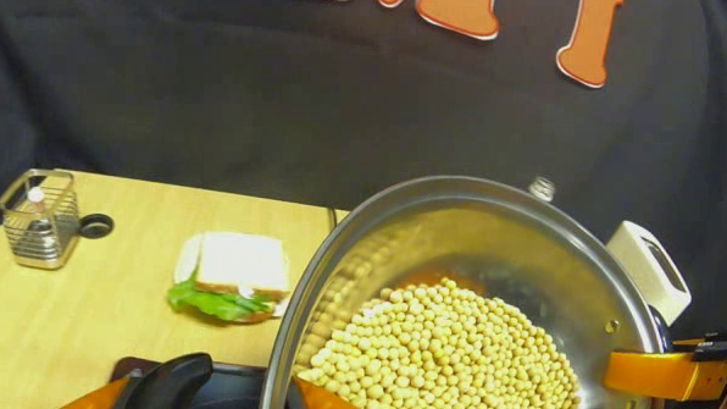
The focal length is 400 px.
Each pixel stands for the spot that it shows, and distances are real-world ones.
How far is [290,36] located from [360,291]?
0.457 meters

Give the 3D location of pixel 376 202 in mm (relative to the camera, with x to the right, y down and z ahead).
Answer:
(6, -1, 176)

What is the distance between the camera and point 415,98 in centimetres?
58.6

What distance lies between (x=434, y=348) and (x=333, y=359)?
0.182ft

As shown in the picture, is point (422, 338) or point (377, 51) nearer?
point (422, 338)

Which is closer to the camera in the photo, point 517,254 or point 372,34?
point 517,254

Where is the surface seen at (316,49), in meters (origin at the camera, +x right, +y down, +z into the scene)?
(-0.051, -0.252, 0.525)

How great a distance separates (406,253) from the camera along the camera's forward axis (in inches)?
8.38

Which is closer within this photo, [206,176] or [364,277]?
[364,277]

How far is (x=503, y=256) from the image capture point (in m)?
0.245

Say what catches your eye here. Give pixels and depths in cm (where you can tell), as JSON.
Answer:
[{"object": "sandwich", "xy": [234, 275]}, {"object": "pot", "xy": [472, 260], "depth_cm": 24.2}, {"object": "soybeans", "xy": [454, 376]}]

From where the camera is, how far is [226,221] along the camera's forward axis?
586 mm

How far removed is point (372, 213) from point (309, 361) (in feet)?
0.263

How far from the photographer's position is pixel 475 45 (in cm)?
51.4

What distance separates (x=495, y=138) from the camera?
2.065 feet

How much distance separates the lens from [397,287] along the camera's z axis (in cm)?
21.8

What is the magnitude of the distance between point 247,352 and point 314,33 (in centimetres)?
48.1

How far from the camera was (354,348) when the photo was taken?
17.6 cm
